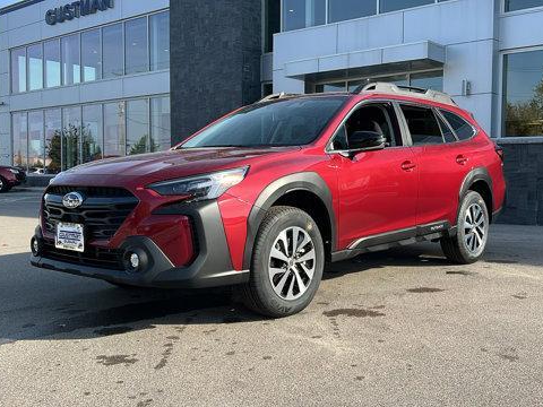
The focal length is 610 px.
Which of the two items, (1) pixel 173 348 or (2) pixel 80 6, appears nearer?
(1) pixel 173 348

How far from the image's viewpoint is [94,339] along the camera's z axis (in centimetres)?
405

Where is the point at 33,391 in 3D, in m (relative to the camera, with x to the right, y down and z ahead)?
(-1.26, 1.00, 3.22)

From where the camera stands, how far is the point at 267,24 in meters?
18.7

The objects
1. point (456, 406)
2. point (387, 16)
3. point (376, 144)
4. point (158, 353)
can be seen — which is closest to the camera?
point (456, 406)

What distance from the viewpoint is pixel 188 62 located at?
19453 millimetres

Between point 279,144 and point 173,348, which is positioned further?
point 279,144

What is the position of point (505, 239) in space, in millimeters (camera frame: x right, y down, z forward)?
(3540, 540, 9140)

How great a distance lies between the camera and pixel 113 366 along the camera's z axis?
355 cm

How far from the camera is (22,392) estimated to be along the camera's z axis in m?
3.21

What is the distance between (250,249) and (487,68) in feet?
34.0

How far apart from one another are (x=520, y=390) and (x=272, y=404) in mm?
1315

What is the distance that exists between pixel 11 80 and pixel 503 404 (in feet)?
99.7

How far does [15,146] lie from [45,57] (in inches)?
199

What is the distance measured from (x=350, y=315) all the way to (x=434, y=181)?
6.68 ft

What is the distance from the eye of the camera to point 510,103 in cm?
1291

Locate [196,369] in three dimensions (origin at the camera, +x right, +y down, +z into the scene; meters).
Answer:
(-0.43, 0.96, 3.50)

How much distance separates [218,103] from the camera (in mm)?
18660

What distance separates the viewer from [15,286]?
5.75m

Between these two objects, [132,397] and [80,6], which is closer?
[132,397]

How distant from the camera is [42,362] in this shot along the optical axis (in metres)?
3.64

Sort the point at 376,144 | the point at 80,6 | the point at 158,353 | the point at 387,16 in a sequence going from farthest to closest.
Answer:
the point at 80,6 → the point at 387,16 → the point at 376,144 → the point at 158,353

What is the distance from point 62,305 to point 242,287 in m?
1.66
